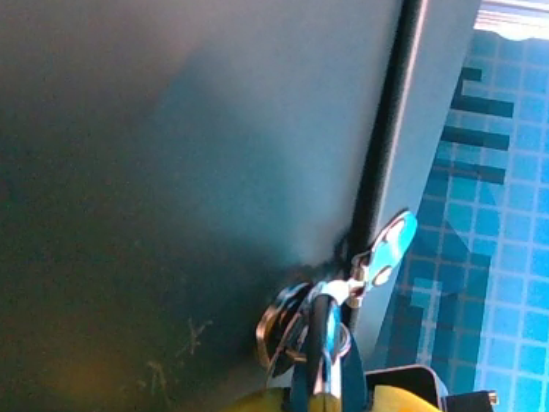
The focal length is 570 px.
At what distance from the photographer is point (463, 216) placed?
2.201 feet

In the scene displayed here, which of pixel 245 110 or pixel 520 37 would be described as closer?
pixel 245 110

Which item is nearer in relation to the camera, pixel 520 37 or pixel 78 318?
pixel 78 318

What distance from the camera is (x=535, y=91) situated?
688mm

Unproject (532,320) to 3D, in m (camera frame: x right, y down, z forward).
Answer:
(0.299, 0.133, 0.636)

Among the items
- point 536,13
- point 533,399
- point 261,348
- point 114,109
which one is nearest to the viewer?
point 114,109

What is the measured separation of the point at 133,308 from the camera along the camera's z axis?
0.064 m

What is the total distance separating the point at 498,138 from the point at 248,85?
68.0 cm

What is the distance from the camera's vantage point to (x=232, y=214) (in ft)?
0.244

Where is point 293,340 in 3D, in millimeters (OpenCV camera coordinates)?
(3, 23, 98)

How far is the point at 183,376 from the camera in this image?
0.080m

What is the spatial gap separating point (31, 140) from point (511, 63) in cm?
74.8

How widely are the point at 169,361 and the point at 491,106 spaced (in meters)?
0.695

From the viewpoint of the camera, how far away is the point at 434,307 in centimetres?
65.4

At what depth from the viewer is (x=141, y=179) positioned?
0.057m

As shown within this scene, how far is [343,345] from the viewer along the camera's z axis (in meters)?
0.084

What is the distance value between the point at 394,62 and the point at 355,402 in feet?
0.198

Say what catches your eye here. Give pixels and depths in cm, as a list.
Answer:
- box (103,115): 4.9 cm
- padlock (324,364): 7.7 cm
